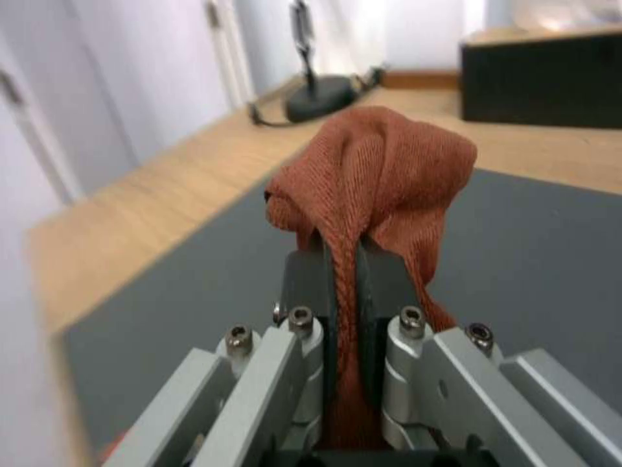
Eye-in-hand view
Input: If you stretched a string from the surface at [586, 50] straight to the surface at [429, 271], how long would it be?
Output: Approximately 13.9 inches.
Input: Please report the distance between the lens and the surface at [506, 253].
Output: Approximately 10.2 inches.
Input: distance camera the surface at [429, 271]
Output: Approximately 5.5 inches.
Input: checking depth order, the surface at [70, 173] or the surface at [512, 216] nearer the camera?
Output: The surface at [512, 216].
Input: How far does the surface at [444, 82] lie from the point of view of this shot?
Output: Approximately 21.6 inches.
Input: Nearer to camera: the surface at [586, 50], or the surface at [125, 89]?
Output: The surface at [586, 50].
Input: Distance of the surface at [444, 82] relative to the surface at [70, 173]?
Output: Approximately 28.8 inches.
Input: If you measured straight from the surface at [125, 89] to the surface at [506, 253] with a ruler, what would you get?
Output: Approximately 30.4 inches.
